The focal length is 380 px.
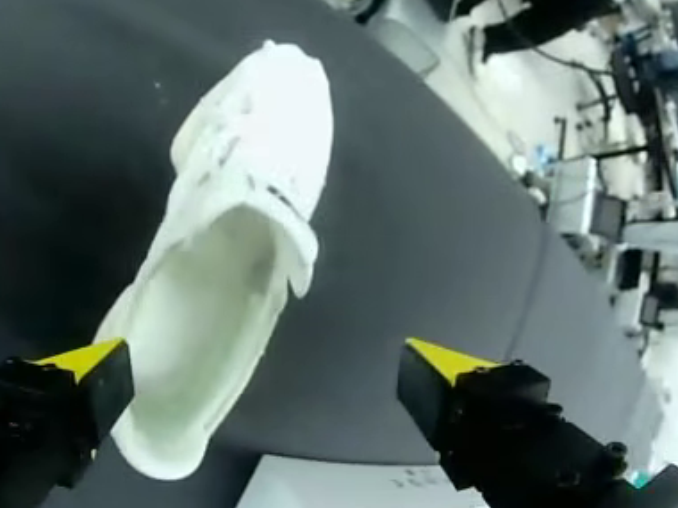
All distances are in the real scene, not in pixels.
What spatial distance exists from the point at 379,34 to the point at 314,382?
100.7 centimetres

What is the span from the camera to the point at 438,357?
9.2 centimetres

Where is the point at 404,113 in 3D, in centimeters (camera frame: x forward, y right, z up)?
(35.7, 6.9, 13.8)

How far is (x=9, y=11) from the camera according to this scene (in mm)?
162

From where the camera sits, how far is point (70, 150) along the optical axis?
0.208 metres

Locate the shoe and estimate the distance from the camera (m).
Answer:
[225,275], 0.189 m

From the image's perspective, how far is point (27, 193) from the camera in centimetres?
19.4

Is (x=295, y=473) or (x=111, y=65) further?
(x=295, y=473)

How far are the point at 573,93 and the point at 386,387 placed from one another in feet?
9.327

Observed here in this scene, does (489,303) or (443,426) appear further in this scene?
(489,303)

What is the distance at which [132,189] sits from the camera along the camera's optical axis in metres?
0.234

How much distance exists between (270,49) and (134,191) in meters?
0.142

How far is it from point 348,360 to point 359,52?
0.953 ft

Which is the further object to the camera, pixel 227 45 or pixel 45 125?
pixel 227 45

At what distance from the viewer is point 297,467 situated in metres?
0.298

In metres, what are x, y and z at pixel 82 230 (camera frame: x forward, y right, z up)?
(0.218, -0.176, 0.012)

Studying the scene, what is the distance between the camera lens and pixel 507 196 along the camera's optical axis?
0.451 m

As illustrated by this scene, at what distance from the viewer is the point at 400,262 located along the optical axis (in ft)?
1.175
